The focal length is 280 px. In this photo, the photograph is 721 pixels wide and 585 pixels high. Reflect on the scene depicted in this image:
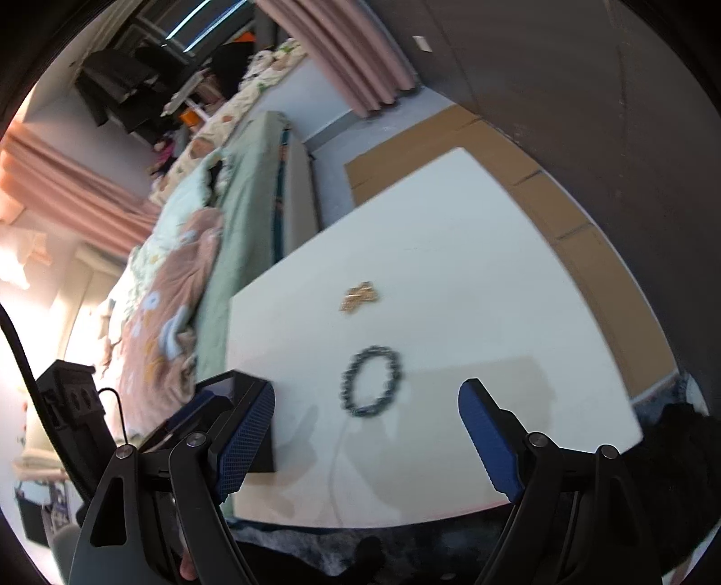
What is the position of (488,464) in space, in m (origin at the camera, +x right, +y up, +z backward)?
(0.041, -0.052, -0.076)

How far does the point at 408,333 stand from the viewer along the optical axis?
0.248m

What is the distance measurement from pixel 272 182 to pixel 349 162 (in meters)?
0.604

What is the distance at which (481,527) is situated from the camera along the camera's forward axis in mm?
437

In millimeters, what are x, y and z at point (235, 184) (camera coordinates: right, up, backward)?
(-434, 424, -798)

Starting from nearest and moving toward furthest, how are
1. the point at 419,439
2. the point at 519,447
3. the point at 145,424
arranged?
1. the point at 519,447
2. the point at 419,439
3. the point at 145,424

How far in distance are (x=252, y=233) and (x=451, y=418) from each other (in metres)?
0.614

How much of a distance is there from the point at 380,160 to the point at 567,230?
890 millimetres

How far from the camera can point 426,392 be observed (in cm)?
21.7

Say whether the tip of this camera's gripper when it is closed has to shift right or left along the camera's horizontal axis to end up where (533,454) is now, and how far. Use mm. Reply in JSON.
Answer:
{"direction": "right", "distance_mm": 49}

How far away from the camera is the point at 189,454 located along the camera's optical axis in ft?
0.203

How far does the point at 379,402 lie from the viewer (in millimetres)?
236

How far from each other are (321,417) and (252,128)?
4.811ft

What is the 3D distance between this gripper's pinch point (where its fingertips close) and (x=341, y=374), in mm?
148

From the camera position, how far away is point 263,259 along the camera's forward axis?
0.620 m

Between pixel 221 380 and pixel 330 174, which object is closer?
pixel 221 380

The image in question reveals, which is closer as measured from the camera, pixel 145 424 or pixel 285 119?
pixel 145 424

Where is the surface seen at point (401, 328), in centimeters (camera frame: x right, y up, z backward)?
(3.4, -1.7, -25.5)

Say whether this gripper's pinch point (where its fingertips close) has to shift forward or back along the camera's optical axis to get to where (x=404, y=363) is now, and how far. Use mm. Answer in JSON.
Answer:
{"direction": "forward", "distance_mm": 110}

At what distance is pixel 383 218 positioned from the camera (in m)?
0.323

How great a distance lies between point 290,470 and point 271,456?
0.103 feet

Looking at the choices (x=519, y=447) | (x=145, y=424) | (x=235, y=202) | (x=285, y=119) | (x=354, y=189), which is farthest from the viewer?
(x=285, y=119)

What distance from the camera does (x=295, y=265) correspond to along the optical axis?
385 millimetres

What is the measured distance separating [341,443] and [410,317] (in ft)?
0.445

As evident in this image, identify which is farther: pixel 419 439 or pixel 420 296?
pixel 420 296

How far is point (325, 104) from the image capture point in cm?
134.4

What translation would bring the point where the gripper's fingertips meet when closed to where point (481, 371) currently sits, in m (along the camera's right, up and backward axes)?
(0.090, -0.011, -0.069)
